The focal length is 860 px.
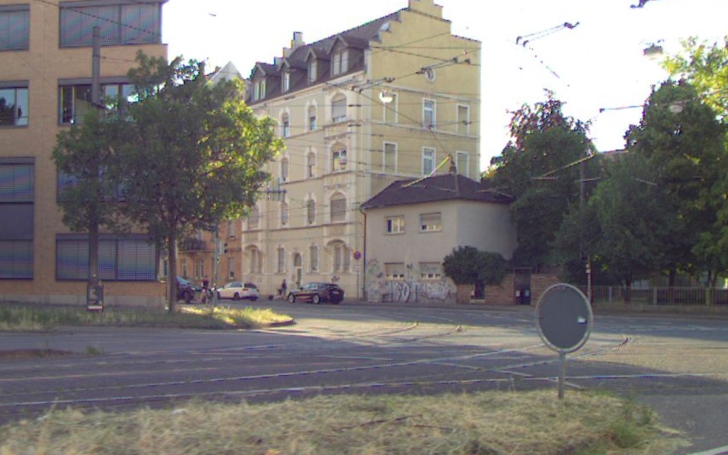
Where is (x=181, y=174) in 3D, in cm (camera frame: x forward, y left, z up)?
(2853, 619, 173)

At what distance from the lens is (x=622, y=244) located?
44.2 meters

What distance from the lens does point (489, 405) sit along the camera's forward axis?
26.3 ft

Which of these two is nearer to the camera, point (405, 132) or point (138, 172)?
point (138, 172)

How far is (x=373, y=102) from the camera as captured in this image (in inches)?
2476

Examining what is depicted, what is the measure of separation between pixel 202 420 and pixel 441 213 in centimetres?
4943

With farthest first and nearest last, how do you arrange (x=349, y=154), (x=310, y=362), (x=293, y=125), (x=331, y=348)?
(x=293, y=125) → (x=349, y=154) → (x=331, y=348) → (x=310, y=362)

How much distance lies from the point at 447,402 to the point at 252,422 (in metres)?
2.10

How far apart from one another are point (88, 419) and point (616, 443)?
4.53 meters

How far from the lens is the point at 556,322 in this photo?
30.0ft

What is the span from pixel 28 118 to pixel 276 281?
107 feet

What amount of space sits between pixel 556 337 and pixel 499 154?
154ft

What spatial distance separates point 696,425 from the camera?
8.57 meters

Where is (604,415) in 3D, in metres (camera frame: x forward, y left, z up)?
(7.90, -2.10, -1.61)

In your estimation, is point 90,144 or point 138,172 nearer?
point 90,144

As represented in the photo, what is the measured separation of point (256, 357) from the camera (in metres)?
13.7

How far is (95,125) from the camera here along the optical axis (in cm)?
2860

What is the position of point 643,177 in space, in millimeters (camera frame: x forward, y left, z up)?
(43755, -13291, 2232)

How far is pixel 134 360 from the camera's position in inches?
516

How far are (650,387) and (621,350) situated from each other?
216 inches

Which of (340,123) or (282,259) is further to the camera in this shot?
(282,259)

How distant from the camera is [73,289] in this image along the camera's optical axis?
38.4 m

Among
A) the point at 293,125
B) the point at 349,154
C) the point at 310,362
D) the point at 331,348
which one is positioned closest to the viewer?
the point at 310,362
